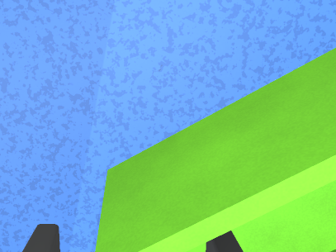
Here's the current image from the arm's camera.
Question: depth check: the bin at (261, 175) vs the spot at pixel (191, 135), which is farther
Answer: The spot at pixel (191, 135), it's more distant.

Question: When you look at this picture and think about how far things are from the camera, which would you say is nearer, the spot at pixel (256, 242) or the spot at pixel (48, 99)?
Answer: The nearer one is the spot at pixel (48, 99).

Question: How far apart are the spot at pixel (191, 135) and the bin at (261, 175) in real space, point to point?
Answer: Around 4.6 centimetres, point to point.

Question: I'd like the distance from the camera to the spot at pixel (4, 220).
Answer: Close to 15.9 centimetres.

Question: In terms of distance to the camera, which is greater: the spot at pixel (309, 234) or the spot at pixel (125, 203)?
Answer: The spot at pixel (309, 234), I'd say.

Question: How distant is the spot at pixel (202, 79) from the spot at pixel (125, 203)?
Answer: I'd say 5.6 centimetres.

